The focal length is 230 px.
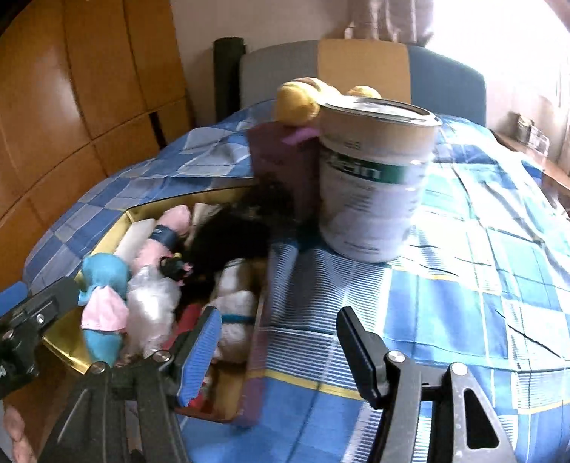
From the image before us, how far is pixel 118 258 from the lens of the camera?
9.64 inches

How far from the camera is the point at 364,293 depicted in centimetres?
22.4

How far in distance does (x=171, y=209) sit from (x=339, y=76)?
859 mm

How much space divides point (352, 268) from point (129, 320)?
0.238 metres

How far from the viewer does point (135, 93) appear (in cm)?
85.8

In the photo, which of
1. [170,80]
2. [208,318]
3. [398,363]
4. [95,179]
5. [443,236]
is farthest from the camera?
[170,80]

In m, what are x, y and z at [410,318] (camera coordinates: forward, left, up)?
(0.194, -0.125, -0.084)

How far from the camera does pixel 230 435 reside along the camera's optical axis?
0.128 metres

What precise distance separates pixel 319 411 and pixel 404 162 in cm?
21.4

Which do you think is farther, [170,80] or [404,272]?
[170,80]

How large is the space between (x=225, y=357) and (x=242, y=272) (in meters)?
0.078

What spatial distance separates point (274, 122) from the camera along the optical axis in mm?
302

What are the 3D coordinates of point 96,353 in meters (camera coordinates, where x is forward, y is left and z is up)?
(0.149, 0.188, -0.117)

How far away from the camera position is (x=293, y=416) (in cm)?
13.6

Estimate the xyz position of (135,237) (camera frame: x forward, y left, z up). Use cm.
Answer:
(31.8, 23.9, -0.6)

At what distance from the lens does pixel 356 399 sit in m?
0.136

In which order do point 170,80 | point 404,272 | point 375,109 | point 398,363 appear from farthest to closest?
1. point 170,80
2. point 404,272
3. point 375,109
4. point 398,363

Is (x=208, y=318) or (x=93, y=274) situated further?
(x=93, y=274)

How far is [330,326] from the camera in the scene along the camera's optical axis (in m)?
0.188

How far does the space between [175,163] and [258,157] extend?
435 millimetres

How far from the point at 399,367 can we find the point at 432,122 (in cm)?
20.0

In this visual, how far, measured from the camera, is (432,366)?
0.151 m
